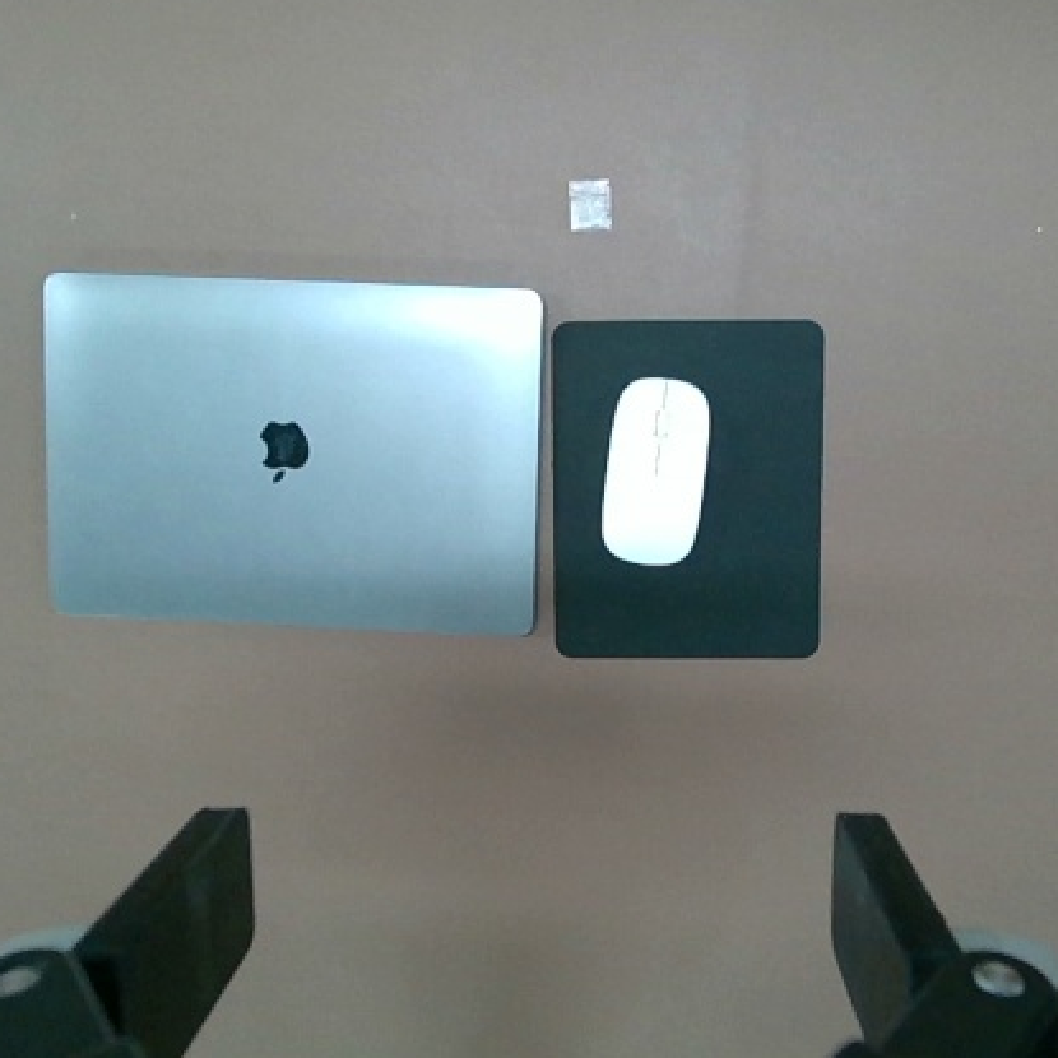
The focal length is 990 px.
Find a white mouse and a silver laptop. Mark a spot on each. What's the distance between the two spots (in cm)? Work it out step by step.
White mouse: pixel (664, 419), depth ~ 59.9 cm
Silver laptop: pixel (297, 452), depth ~ 59.9 cm
Difference across the image ~ 22.3 cm
Depth difference = 59.9 - 59.9 = 0.0 cm
Distance = sqrt(difference across the image**2 + depth difference**2) = sqrt(22.3**2 + 0.0**2) = 22.3 cm
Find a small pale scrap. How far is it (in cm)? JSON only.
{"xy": [590, 195], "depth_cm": 58.8}
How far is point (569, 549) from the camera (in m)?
0.610
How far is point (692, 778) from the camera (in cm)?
62.3
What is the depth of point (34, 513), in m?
0.620
